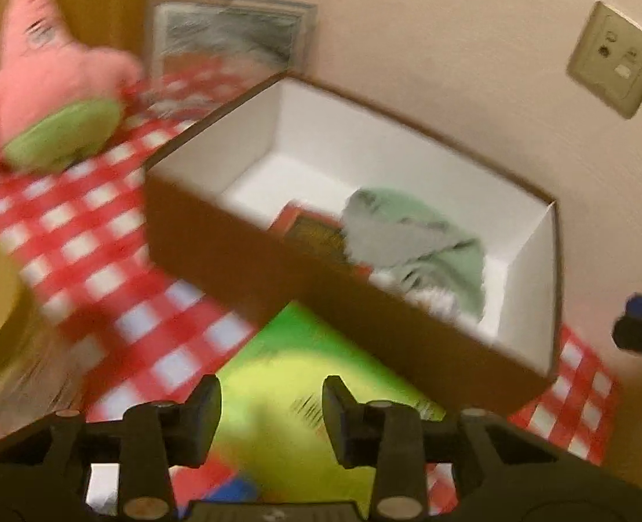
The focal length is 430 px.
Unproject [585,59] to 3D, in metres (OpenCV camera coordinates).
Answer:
(0.268, -0.200, 0.336)

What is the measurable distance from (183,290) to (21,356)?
0.188 metres

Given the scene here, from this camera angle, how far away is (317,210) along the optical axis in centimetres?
48.2

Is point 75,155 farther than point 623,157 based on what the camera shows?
Yes

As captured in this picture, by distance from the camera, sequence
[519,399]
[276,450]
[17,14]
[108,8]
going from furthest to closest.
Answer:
[108,8], [17,14], [519,399], [276,450]

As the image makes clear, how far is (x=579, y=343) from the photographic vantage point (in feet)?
1.485

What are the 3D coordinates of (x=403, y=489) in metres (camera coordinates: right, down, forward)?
(0.015, 0.039, 0.066)

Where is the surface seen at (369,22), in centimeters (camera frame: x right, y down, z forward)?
(6.9, -30.2, 49.0)

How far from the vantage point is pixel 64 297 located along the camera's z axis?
1.095 ft

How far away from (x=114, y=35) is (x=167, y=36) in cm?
11.2

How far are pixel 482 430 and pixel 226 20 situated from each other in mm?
552

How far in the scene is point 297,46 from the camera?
52.6 centimetres

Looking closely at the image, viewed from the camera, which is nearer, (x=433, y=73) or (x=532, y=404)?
(x=532, y=404)

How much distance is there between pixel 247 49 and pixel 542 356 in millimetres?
489

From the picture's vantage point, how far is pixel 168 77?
507 millimetres

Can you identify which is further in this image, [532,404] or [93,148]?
[93,148]

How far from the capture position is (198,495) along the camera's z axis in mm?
261

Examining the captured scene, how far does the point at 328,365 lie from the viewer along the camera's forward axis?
26.4 centimetres

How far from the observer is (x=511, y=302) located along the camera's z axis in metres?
0.425

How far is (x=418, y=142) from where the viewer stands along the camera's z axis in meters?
0.451

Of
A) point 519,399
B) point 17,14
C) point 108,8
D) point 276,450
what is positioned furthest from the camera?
point 108,8

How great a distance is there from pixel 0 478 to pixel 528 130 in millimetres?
500

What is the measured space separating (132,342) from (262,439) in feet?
0.535
